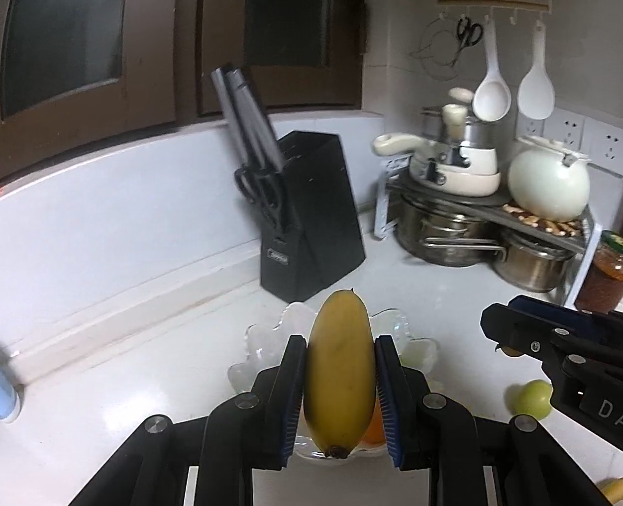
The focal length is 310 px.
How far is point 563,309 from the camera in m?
0.117

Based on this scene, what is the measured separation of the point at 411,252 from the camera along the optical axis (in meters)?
0.559

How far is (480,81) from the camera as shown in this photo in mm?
435

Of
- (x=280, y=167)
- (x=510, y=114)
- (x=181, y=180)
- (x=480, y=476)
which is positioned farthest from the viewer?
(x=510, y=114)

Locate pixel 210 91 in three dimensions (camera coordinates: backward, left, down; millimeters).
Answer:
(-405, 159, -246)

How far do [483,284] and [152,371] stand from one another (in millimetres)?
527

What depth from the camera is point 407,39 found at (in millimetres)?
500

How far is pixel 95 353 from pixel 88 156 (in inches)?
10.43

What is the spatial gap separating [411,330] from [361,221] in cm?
30.1

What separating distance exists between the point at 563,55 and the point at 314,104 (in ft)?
1.704

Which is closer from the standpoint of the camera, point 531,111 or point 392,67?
point 531,111

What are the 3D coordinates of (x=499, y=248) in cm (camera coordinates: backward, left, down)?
(-45.5, -32.2, -1.2)

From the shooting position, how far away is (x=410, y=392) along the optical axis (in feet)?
0.268

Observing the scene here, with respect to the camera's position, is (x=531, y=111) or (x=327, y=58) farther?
(x=327, y=58)

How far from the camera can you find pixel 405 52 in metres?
0.516

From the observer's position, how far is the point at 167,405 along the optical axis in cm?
28.4

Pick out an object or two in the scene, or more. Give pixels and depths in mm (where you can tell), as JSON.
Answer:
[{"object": "yellow banana", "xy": [339, 376], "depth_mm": 94}, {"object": "scalloped glass bowl", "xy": [264, 347]}, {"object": "green fruit", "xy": [535, 399], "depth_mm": 222}]

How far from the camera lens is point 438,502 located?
0.043 m
